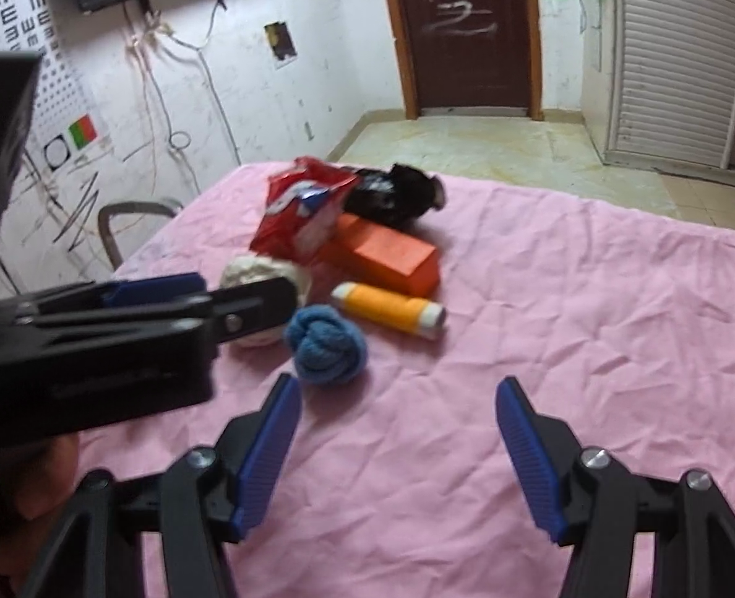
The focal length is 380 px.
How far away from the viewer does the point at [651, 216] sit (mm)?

198

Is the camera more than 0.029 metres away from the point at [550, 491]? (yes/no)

yes

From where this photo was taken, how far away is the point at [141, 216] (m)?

0.941

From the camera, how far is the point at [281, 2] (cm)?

135.3

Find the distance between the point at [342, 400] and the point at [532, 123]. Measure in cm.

243.0

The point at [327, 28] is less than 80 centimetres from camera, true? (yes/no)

no

